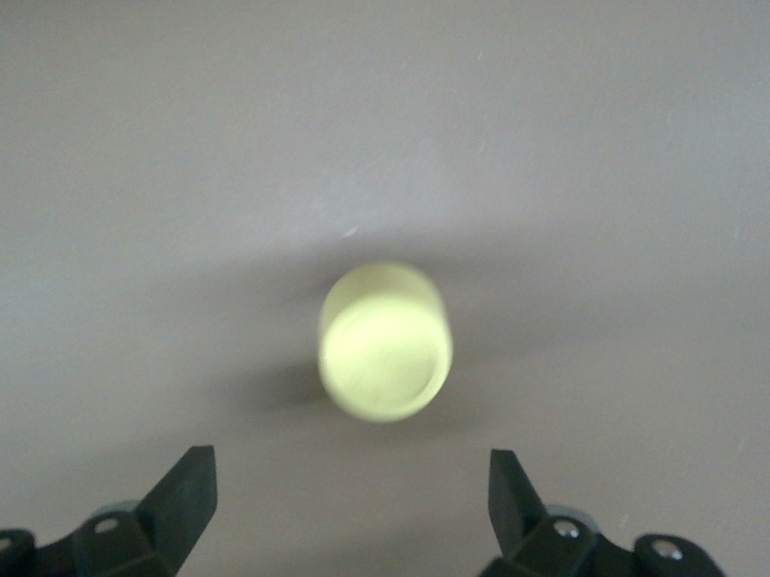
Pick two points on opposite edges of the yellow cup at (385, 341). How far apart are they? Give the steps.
True span ≈ 5.8 cm
Edges: (320, 341), (451, 341)
Apparent span = 451 - 320 = 131 px
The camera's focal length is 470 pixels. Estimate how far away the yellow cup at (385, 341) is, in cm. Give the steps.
Distance from the camera = focal length × true span / apparent span = 470 × 5.8 / 131 = 20.8 cm
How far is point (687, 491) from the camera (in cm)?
30.7
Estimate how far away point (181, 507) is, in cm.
12.4
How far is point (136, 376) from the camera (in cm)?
28.5
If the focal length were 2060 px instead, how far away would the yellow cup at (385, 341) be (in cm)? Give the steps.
Distance from the camera = focal length × true span / apparent span = 2060 × 5.8 / 131 = 91.2 cm
